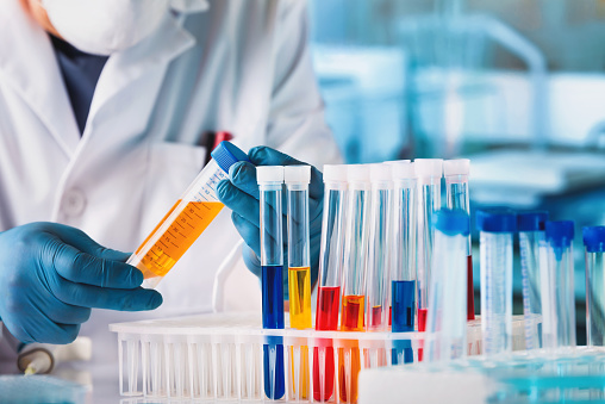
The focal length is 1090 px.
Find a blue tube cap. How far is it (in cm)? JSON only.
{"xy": [228, 155], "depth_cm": 76.8}
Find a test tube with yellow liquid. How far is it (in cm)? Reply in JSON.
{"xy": [186, 218], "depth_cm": 78.1}
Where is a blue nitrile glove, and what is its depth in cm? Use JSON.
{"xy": [250, 206], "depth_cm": 79.6}
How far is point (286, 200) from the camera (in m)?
0.74
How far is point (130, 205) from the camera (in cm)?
99.6
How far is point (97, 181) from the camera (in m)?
0.98
